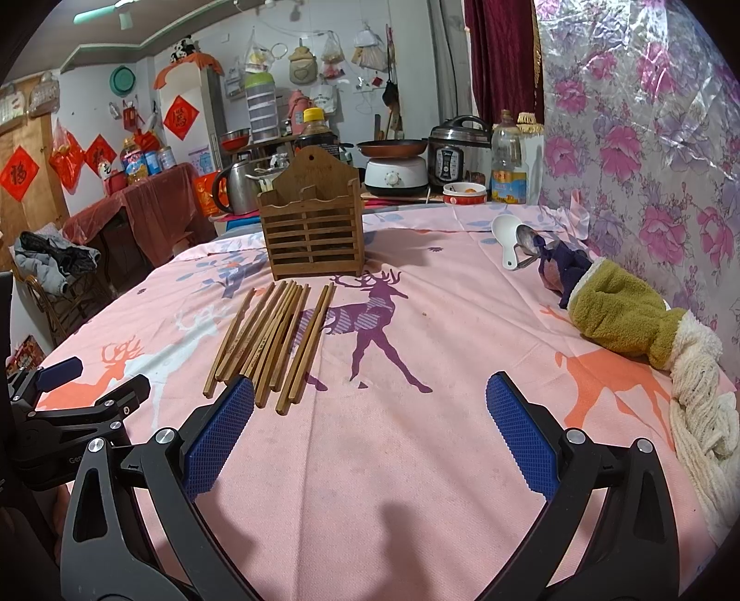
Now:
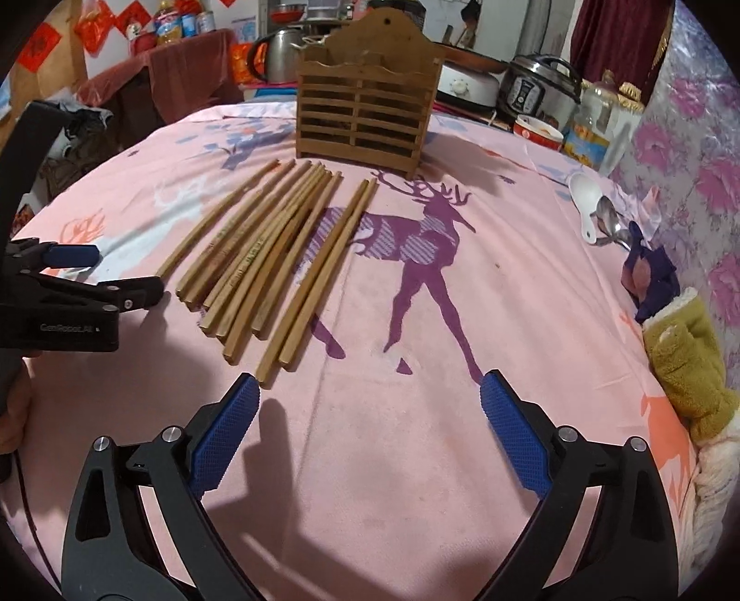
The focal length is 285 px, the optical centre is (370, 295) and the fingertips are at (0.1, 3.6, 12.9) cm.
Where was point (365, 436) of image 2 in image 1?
[345, 426]
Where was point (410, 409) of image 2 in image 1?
[369, 404]
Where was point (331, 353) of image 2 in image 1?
[319, 389]
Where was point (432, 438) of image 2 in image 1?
[384, 415]
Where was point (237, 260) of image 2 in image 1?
[252, 353]
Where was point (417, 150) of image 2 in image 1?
[357, 252]
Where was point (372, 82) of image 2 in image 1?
[312, 212]
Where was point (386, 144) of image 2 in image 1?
[334, 255]
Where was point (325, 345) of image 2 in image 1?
[314, 385]
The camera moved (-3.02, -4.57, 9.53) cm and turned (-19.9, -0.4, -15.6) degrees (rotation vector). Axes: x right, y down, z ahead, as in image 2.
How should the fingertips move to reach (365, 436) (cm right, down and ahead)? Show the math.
Match in image 1: (345, 426)
Lens distortion: small
Without the rotation = (345, 426) rotated by (19.9, 0.4, 15.6) degrees = (330, 310)
Shift in y = 310 - 436 = -126 px
Pixels from centre = 310 - 295 = 15 px
Depth = (focal length * move down - pixels from centre * move ahead) / shift = (285 * (-4.57) - 15 * 9.53) / (-126) = (-1302.45 - 142.95) / (-126) = -1445.4 / (-126) = 11.5 cm
Right of the camera: about -0.2 cm
Down from the camera: about 6.3 cm
Offset = (right, down, depth) - fingertips = (-0.2, 6.3, 11.5) - (0.1, 3.6, 12.9) = (-0.3, 2.7, -1.4) cm
Between the fingers? no
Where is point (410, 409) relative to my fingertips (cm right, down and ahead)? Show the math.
Match in image 1: (369, 404)
Lens distortion: small
Without the rotation = (369, 404) rotated by (19.9, 0.4, 15.6) degrees = (357, 298)
Shift in y = 298 - 409 = -111 px
Pixels from centre = 298 - 295 = 3 px
Depth = (focal length * move down - pixels from centre * move ahead) / shift = (285 * (-4.57) - 3 * 9.53) / (-111) = (-1302.45 - 28.59) / (-111) = -1331.04 / (-111) = 12.0 cm
Right of the camera: about 1.8 cm
Down from the camera: about 5.1 cm
Offset = (right, down, depth) - fingertips = (1.8, 5.1, 12.0) - (0.1, 3.6, 12.9) = (1.7, 1.5, -0.9) cm
Between the fingers? maybe
